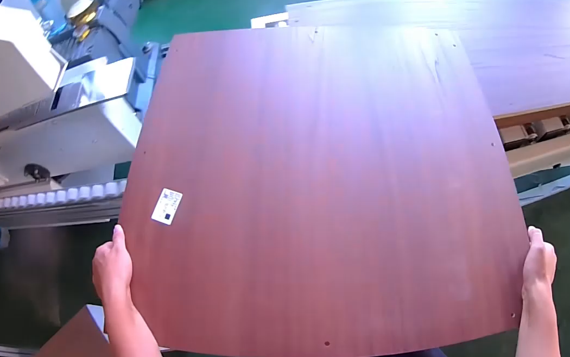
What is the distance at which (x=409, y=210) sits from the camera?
0.52 metres

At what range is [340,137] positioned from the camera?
1.963 ft

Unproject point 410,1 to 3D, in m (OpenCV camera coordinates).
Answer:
(0.363, -0.507, 0.817)

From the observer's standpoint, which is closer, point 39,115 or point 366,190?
point 366,190

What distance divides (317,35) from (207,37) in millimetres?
270

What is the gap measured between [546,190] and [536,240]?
1359mm

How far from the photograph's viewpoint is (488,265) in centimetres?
46.4

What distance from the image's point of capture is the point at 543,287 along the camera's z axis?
1.238ft

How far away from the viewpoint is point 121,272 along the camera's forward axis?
46.9cm

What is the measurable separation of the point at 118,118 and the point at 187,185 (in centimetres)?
47.3

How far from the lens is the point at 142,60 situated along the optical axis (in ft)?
3.92

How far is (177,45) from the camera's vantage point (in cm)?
75.0

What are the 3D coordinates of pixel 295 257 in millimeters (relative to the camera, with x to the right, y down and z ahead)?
(15, 123, 509)

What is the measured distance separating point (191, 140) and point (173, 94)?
0.14 meters

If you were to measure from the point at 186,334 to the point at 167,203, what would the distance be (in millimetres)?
228

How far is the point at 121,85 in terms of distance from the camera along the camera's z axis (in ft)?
3.55

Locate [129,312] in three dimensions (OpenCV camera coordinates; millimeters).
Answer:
(-240, 213, 447)

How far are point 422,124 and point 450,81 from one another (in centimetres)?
15.0

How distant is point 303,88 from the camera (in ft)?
2.16
